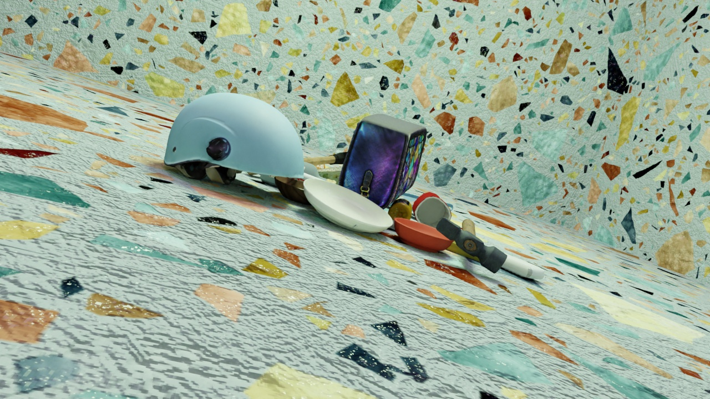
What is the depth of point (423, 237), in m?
0.959
